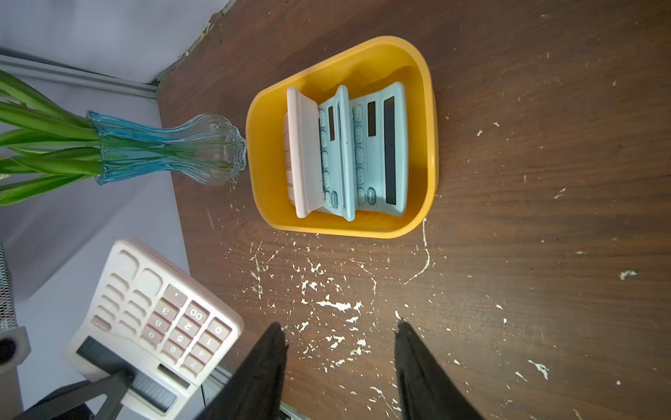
Prompt: What is the depth gap between the gripper fingertips and the blue calculator near 378,110, along the approach direction only? Answer in cm. Just the number.
Response: 19.1

Prompt: Before grasping, in my camera's picture, do I need to go up or down to point straight at the blue calculator near 378,110?
Response: up

Prompt: What's the lateral misalignment of the blue calculator near 378,110 relative to the jaws? Answer in cm. Just the number. Count right as positive.
Response: 4.1

